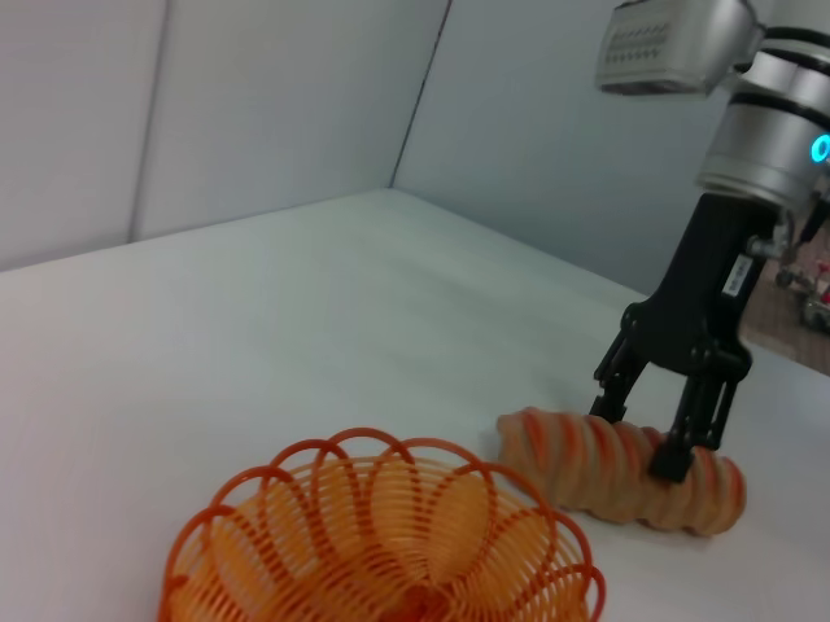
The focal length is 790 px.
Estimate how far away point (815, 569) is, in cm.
43.4
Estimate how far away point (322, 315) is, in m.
0.531
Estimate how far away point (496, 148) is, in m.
0.844
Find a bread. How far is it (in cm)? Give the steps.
Pixel: (577, 452)
Opposite edges: (500, 447), (746, 499)
Size in the image = sqrt((746 - 500)**2 + (499 - 447)**2) = 251 px
Physical size ~ 13.0 cm
Depth = focal length * physical size / size in the image = 790 * 13.0 / 251 = 40.9 cm
